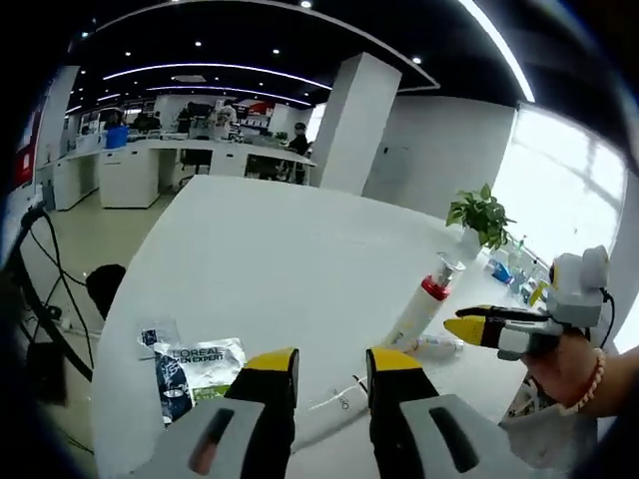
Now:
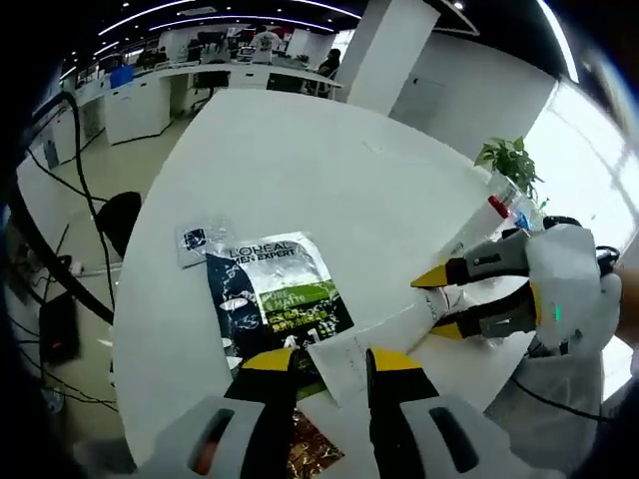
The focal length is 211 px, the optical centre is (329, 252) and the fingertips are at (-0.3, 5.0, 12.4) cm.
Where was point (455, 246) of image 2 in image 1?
[396, 335]
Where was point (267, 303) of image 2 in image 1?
[197, 397]
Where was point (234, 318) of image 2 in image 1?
[173, 404]
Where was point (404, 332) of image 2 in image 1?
[327, 419]
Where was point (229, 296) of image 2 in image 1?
[170, 387]
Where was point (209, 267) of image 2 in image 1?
[157, 363]
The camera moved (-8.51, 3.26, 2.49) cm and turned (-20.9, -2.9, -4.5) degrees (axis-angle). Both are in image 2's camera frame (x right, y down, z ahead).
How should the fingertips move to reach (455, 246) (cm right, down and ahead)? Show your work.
In image 1: (396, 335)
Lens distortion: too large to triangulate
Estimated depth ≈ 27.8 cm
Right of the camera ≈ 19.1 cm
Down from the camera ≈ -0.8 cm
Offset = (right, down, depth) − fingertips = (19.1, -0.8, 27.8) − (-0.3, 5.0, 12.4) = (19.4, -5.8, 15.4) cm
Between the fingers? no
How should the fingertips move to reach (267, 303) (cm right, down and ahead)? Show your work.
In image 1: (197, 397)
Lens distortion: too large to triangulate
Estimated depth ≈ 17.4 cm
Right of the camera ≈ -5.4 cm
Down from the camera ≈ 4.5 cm
Offset = (right, down, depth) − fingertips = (-5.4, 4.5, 17.4) − (-0.3, 5.0, 12.4) = (-5.1, -0.5, 5.0) cm
Between the fingers? no
